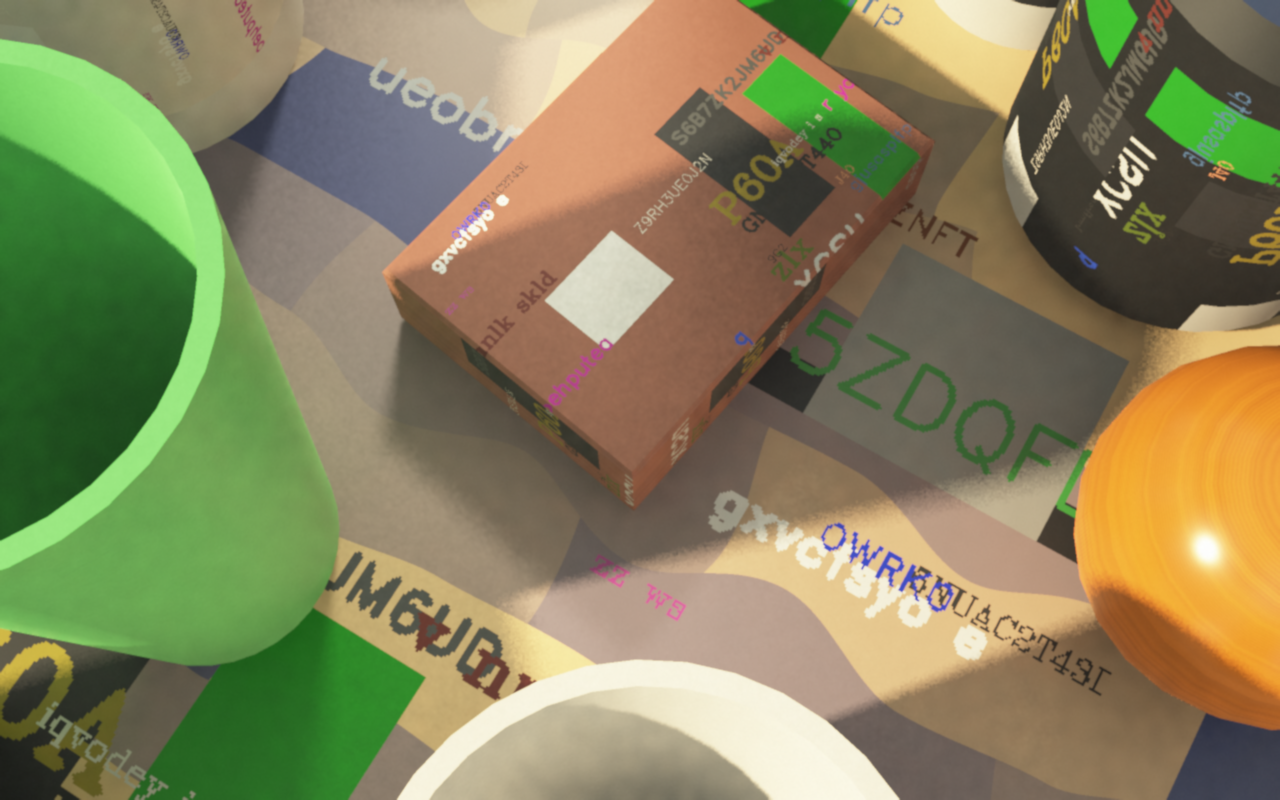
Measure the straight-line distance from the surface at (21, 198) to the box seen at (658, 234). Tell me briefly.
=> About 10.7 centimeters.
Measure the straight-line distance from the surface at (1222, 342) to the surface at (1190, 540). Tell me briefly.
=> About 7.6 centimeters.
Measure the straight-line distance from the surface at (1254, 249) to the surface at (1246, 326). Tell me briefly.
=> About 3.7 centimeters.
Measure the straight-line distance from the surface at (926, 725) to the surface at (1266, 397). Tell me briefly.
=> About 8.0 centimeters.
Report the depth value at the box seen at (658, 234). Tell me briefly.
=> Somewhere near 25.8 centimeters.
